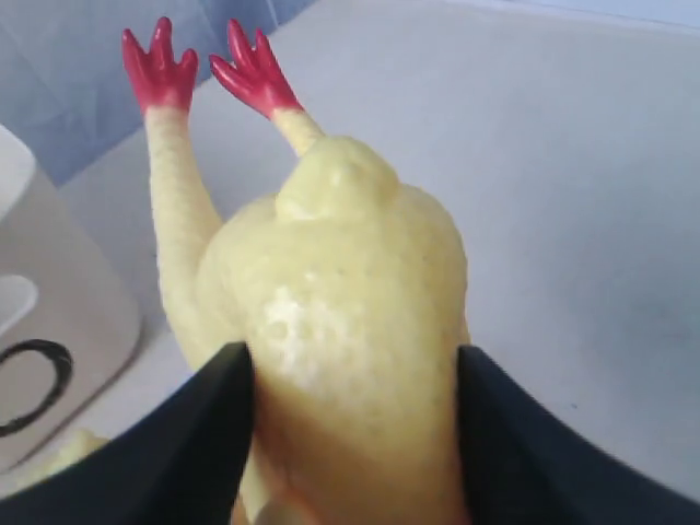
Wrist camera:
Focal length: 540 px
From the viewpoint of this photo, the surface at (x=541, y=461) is 7.4 centimetres away.
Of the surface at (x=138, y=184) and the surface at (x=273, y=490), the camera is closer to the surface at (x=273, y=490).
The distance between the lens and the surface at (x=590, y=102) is 48.9 centimetres.
